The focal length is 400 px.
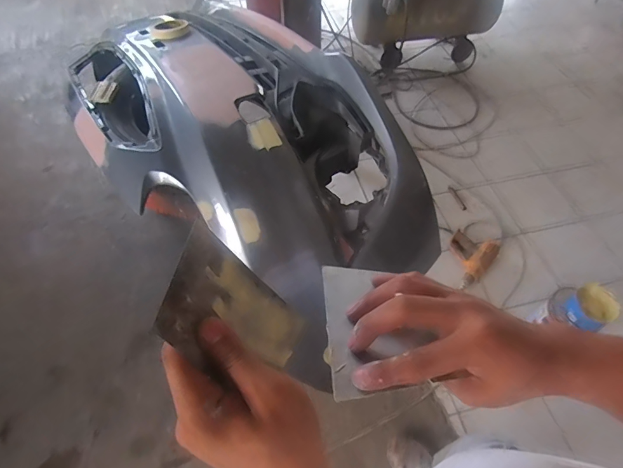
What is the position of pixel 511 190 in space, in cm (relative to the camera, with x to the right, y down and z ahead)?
(93.8, -20.4, 189.6)

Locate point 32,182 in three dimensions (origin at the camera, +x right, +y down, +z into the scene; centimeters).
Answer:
(-139.9, -25.9, 202.5)

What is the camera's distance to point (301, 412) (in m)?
0.248

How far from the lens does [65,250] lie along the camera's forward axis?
1745mm

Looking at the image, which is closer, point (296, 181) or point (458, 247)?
point (296, 181)

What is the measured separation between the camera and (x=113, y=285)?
1.598 metres

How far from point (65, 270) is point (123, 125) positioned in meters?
0.995

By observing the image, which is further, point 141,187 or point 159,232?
point 159,232

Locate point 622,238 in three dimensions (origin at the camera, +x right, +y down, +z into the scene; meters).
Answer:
(1.392, 0.021, 1.808)

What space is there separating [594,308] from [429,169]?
1014mm

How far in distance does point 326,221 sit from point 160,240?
3.885 ft

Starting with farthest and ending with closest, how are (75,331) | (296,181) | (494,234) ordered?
1. (494,234)
2. (75,331)
3. (296,181)

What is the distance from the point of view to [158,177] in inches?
31.37

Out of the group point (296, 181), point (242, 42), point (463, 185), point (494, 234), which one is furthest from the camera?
point (463, 185)

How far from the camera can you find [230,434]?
0.741 feet

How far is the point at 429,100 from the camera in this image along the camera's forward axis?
247.6 cm

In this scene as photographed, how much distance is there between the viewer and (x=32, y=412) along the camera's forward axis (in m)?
1.337

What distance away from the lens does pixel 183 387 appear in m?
0.233

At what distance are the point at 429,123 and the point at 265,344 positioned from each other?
91.35 inches

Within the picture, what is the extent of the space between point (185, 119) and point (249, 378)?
27.83 inches

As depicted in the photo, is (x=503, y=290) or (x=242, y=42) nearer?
(x=242, y=42)

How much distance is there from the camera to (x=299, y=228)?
0.765 meters

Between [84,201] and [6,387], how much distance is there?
924mm
